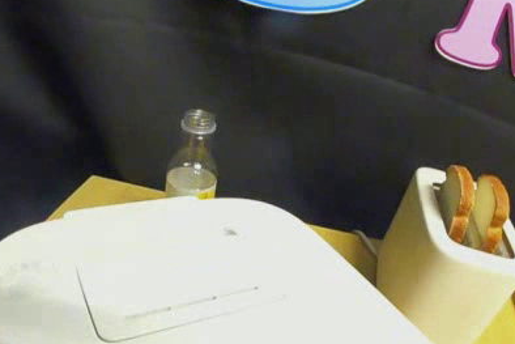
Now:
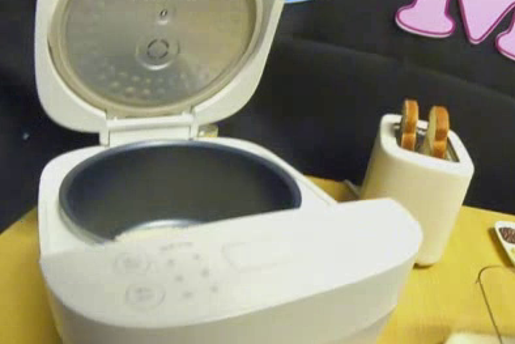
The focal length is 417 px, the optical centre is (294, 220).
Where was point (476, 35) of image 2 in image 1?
out of view
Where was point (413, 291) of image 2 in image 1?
out of view
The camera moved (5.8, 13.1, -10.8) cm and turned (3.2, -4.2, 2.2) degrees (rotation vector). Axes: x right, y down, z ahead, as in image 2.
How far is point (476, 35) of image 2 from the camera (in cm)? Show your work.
Match in image 1: out of view, so can't triangulate
Depth ≈ 64.3 cm
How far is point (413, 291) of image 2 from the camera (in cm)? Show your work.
Match in image 1: out of view, so can't triangulate
Depth ≈ 50.1 cm
